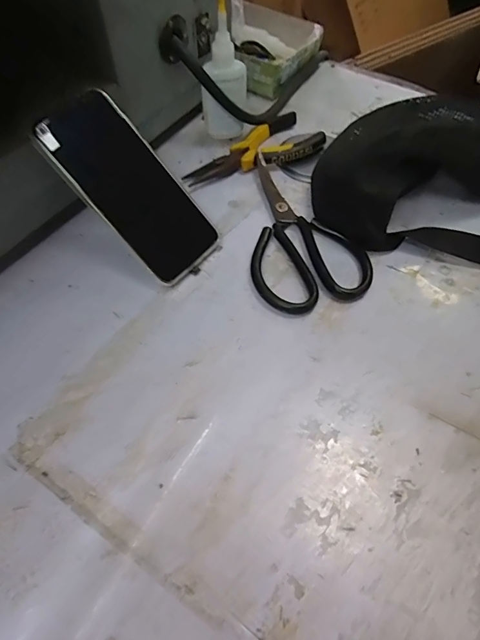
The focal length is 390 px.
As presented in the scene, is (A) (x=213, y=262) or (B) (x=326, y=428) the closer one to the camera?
(B) (x=326, y=428)

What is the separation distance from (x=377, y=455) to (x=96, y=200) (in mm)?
288

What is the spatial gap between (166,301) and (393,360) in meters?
0.193

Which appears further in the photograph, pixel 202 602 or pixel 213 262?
pixel 213 262

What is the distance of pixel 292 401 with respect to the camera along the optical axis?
292 mm

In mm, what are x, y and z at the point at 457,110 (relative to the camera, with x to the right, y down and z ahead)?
(233, -226, 424)

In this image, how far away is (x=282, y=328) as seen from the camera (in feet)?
1.076

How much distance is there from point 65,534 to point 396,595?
0.667ft

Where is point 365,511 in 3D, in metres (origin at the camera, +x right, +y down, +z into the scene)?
(0.081, 0.124, 0.256)

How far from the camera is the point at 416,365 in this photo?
309 mm

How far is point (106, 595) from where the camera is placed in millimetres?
230

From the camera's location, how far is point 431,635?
8.68 inches

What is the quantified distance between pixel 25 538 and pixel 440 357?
317 mm

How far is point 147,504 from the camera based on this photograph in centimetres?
25.5

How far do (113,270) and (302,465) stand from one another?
230 mm

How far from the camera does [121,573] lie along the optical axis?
235mm

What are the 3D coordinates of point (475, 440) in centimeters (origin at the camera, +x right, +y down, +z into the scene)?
(16.5, 8.5, 27.6)

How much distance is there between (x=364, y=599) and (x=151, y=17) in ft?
1.564

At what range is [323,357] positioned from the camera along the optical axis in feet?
1.023

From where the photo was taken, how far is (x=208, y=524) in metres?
0.250

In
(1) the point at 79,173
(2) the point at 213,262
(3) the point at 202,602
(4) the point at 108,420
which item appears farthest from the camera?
(2) the point at 213,262

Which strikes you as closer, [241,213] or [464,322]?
[464,322]

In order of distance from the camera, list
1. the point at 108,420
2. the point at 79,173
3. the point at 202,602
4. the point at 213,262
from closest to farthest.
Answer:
the point at 202,602, the point at 108,420, the point at 79,173, the point at 213,262
